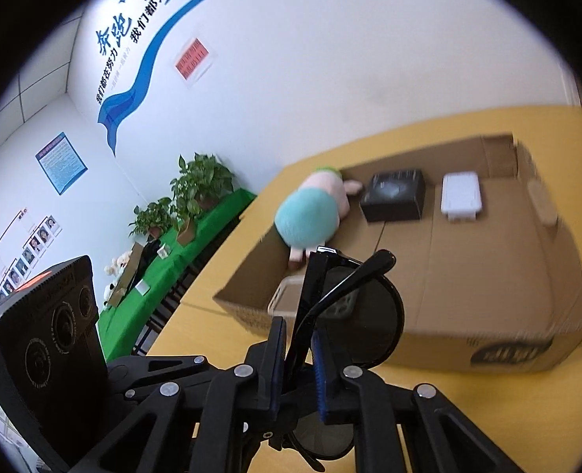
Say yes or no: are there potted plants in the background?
Yes, there are potted plants on the green surface in the background.
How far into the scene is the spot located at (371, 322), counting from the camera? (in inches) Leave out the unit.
4.4
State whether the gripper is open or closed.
Mostly closed
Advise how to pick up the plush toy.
Grip its soft body gently
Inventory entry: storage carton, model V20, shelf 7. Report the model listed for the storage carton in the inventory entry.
The storage carton is listed as model V20.
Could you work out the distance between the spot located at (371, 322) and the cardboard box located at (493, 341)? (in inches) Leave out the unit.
3.8
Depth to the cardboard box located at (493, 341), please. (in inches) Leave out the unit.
4.2
